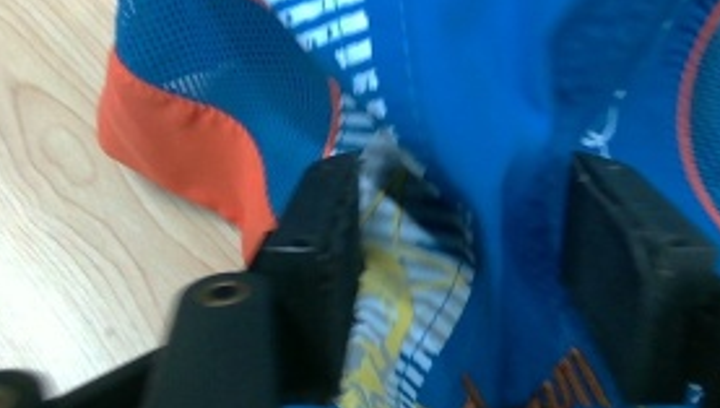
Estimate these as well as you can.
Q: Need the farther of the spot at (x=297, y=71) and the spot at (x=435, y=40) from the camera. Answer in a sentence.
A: Of the spot at (x=297, y=71) and the spot at (x=435, y=40), the one farther from the camera is the spot at (x=297, y=71).
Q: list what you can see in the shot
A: blue printed fabric with orange trim and mesh, black gripper parts, wood-grain surface
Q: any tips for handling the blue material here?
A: It looks soft and floppy, so pinch a fold gently and lift slowly so the mesh doesn't snag.
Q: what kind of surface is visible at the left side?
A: light wood-grain surface
